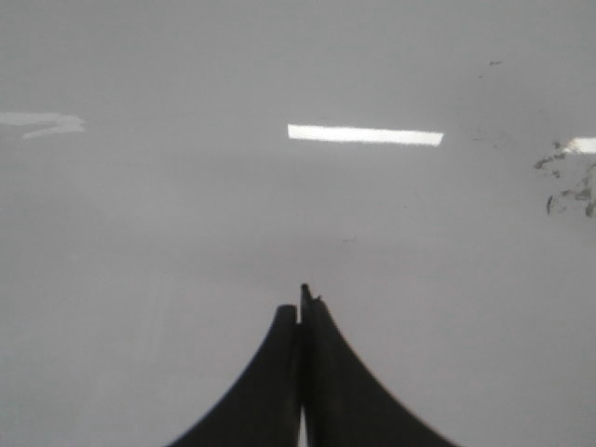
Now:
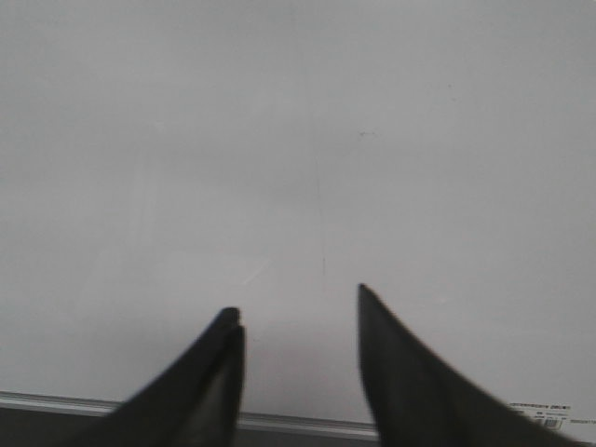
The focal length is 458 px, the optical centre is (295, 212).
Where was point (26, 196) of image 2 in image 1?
[83, 293]
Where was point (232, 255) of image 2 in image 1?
[243, 343]
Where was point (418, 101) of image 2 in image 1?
[384, 220]
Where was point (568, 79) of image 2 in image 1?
[488, 205]
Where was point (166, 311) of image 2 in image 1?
[183, 397]
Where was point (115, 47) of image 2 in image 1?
[169, 183]
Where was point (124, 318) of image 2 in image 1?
[146, 405]
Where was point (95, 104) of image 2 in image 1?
[149, 222]
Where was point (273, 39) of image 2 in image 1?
[280, 177]
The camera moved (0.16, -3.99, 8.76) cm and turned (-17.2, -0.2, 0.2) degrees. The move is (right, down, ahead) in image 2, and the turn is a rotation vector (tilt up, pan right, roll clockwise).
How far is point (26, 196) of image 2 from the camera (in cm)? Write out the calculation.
Match in image 1: (83, 293)
Lens distortion: small
Without the rotation = (83, 293) rotated by (17.2, 0.2, -0.2) degrees = (87, 155)
Parallax in x = 87 - 26 = 61 px
Pixels from centre = 87 - 295 = -208 px
Depth = (focal length * move right - pixels from centre * move ahead) / parallax = (458 * 0.16 - (-208) * 8.76) / 61 = (73.28 - (-1822.08)) / 61 = 1895.36 / 61 = 31.1 cm
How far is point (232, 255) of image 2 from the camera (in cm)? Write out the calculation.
Match in image 1: (243, 343)
Lens distortion: small
Without the rotation = (243, 343) rotated by (17.2, 0.2, -0.2) degrees = (247, 202)
Parallax in y = 202 - 255 = -53 px
Pixels from centre = 202 - 212 = -10 px
Depth = (focal length * move down - pixels from centre * move ahead) / parallax = (458 * (-3.99) - (-10) * 8.76) / (-53) = (-1827.42 - (-87.6)) / (-53) = -1739.82 / (-53) = 32.8 cm
